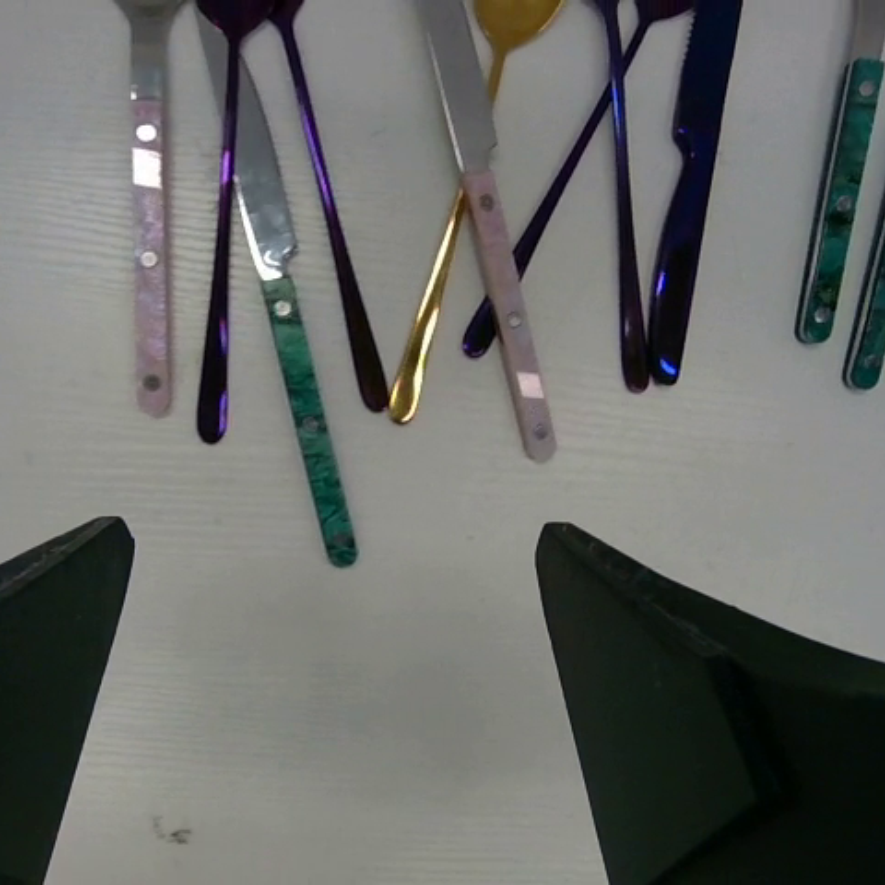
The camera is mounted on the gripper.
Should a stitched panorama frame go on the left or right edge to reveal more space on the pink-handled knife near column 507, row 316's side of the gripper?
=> right
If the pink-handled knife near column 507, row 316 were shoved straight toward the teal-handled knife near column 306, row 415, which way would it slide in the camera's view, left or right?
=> left
